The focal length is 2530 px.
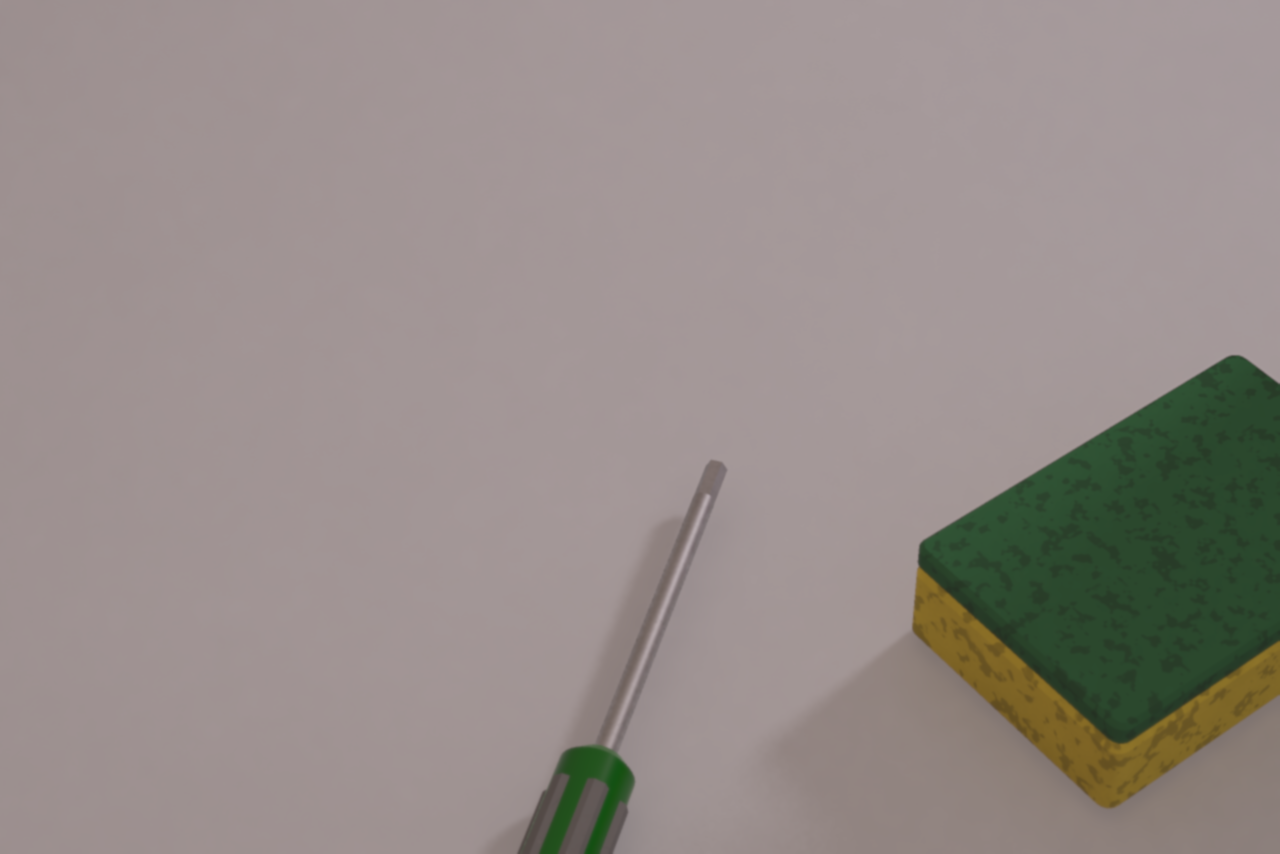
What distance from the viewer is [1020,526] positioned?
0.488m

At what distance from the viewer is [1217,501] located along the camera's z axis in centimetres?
49.1

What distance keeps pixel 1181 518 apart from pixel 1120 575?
0.020m

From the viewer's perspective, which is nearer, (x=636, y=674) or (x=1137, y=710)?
(x=1137, y=710)

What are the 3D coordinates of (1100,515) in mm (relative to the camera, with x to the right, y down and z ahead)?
(89, 17, 489)

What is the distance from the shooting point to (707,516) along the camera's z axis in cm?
51.5

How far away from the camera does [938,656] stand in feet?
1.641

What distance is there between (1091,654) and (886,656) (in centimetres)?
4.9

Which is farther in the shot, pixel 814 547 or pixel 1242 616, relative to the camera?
pixel 814 547

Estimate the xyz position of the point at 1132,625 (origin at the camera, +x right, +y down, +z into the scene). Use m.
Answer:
(0.092, 0.037, 0.470)

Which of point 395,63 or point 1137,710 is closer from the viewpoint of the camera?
point 1137,710

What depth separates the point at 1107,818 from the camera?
18.60 inches

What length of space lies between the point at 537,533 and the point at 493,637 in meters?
0.029

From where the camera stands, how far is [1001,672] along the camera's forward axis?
0.480 meters

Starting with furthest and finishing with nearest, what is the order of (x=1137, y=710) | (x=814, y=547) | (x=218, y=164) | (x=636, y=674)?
1. (x=218, y=164)
2. (x=814, y=547)
3. (x=636, y=674)
4. (x=1137, y=710)

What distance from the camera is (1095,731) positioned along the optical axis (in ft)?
1.516

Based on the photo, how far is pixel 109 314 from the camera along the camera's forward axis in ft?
1.885

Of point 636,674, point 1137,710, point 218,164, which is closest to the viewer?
point 1137,710

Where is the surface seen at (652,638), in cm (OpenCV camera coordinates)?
(0.2, 4.1, 49.2)

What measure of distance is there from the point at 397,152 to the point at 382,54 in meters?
0.039

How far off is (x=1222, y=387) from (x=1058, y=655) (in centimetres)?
8.0

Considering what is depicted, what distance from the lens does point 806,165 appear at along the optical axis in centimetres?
60.6

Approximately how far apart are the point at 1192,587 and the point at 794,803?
85mm
